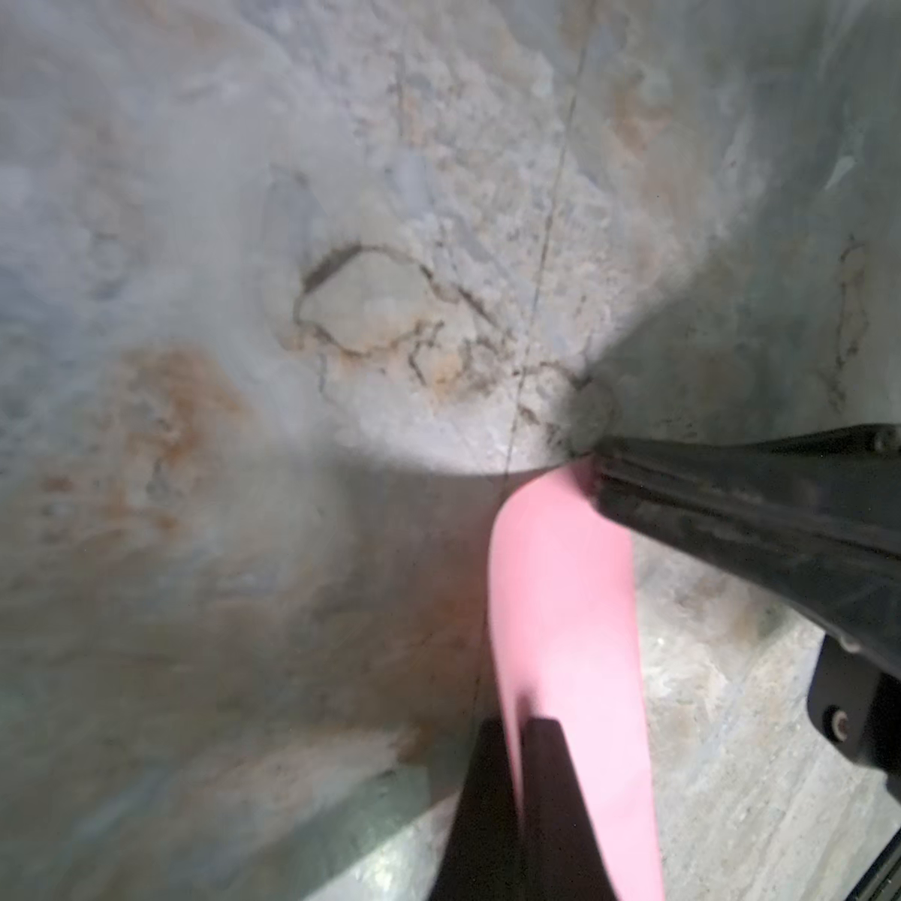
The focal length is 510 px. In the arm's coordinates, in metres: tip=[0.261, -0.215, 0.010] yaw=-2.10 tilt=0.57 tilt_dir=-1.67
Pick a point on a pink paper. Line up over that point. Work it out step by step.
Pink paper: pixel (564, 608)
Spot straight below the gripper: (507, 727)
Offset right in the picture ≈ 0.012 m
Offset up in the picture ≈ 0.022 m
Picture right, in the arm's axes = (cos(yaw), sin(yaw)) = (cos(-2.10), sin(-2.10)) = (-0.505, -0.863)
Picture up, in the arm's axes = (-sin(yaw), cos(yaw)) = (0.863, -0.505)
Move = offset right × picture right + offset up × picture up = 0.012 × (-0.505, -0.863) + 0.022 × (0.863, -0.505) = (0.013, -0.021) m
Target = tip + move = (0.261, -0.215) + (0.013, -0.021) = (0.274, -0.236) m
Length of the move = √(0.013² + (-0.021)²) = 0.025 m
Lined up already (within 0.02 m)? 0.025 ≥ 0.02, so no
